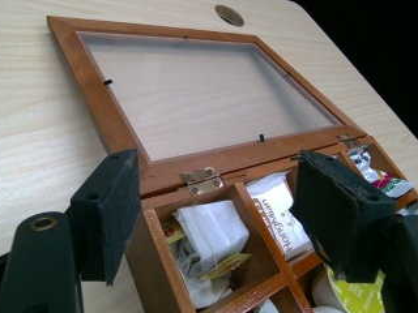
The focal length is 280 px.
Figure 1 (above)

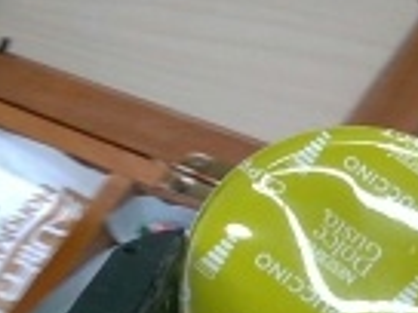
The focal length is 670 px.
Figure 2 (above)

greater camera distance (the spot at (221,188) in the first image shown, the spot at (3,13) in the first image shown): spot at (3,13) in the first image shown
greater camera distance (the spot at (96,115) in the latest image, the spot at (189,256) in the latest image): spot at (96,115) in the latest image
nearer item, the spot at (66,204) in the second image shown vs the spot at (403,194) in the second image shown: spot at (403,194) in the second image shown
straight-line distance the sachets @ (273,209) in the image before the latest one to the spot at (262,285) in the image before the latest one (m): 0.06
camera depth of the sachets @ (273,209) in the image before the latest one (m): 0.20
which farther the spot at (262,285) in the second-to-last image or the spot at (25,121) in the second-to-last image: spot at (25,121) in the second-to-last image
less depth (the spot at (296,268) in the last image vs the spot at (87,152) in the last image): spot at (296,268) in the last image
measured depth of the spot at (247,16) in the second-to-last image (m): 0.45
